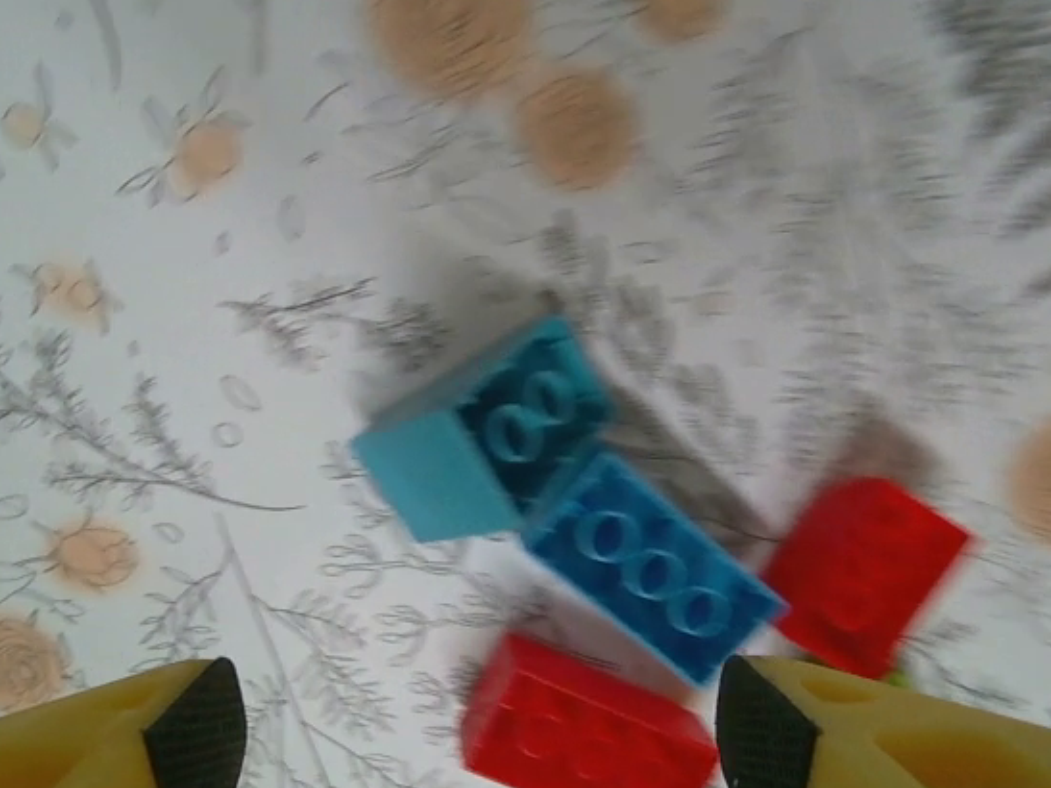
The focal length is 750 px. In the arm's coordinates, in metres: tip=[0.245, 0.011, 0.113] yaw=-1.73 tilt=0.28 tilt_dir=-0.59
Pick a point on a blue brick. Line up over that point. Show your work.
Blue brick: at (479, 450)
Going straight down, the gripper lands at: (434, 501)
Gap right in the image ~ 0.010 m
Gap up in the image ~ 0.013 m
Image right, in the arm's axes = (cos(yaw), sin(yaw)) = (cos(-1.73), sin(-1.73)) = (-0.159, -0.987)
Image up, in the arm's axes = (-sin(yaw), cos(yaw)) = (0.987, -0.159)
Move = gap right * image right + gap up * image up = 0.010 * (-0.159, -0.987) + 0.013 * (0.987, -0.159) = (0.011, -0.012) m
Goal = tip + move = (0.245, 0.011) + (0.011, -0.012) = (0.256, -0.001) m
Length of the move = sqrt(0.011**2 + (-0.012)**2) = 0.016 m
Lined up already (within 0.02 m)? 0.016 < 0.02, so yes
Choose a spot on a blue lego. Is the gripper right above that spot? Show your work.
Blue lego: at (619, 542)
Going straight down, the gripper lands at: (434, 501)
Gap right in the image ~ 0.045 m
Gap up in the image ~ -0.015 m
Image right, in the arm's axes = (cos(yaw), sin(yaw)) = (cos(-1.73), sin(-1.73)) = (-0.159, -0.987)
Image up, in the arm's axes = (-sin(yaw), cos(yaw)) = (0.987, -0.159)
Move = gap right * image right + gap up * image up = 0.045 * (-0.159, -0.987) + (-0.015) * (0.987, -0.159) = (-0.022, -0.042) m
Goal = tip + move = (0.245, 0.011) + (-0.022, -0.042) = (0.223, -0.031) m
Length of the move = sqrt((-0.022)**2 + (-0.042)**2) = 0.047 m
Lined up (within 0.02 m)? 0.047 >= 0.02, so no
